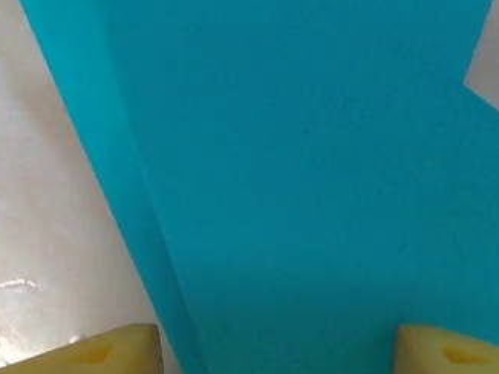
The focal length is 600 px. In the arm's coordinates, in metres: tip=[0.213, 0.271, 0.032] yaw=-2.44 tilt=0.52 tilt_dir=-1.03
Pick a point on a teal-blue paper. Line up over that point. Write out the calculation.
Teal-blue paper: at (342, 198)
Where the gripper would land: (272, 332)
Offset right in the image ≈ 0.012 m
Offset up in the image ≈ 0.024 m
Image right, in the arm's axes = (cos(yaw), sin(yaw)) = (cos(-2.44), sin(-2.44)) = (-0.764, -0.645)
Image up, in the arm's axes = (-sin(yaw), cos(yaw)) = (0.645, -0.764)
Move = offset right × image right + offset up × image up = 0.012 × (-0.764, -0.645) + 0.024 × (0.645, -0.764) = (0.006, -0.026) m
New position = tip + move = (0.213, 0.271) + (0.006, -0.026) = (0.219, 0.245) m
Length of the move = √(0.006² + (-0.026)²) = 0.027 m
Already lined up (within 0.02 m)? 0.027 ≥ 0.02, so no
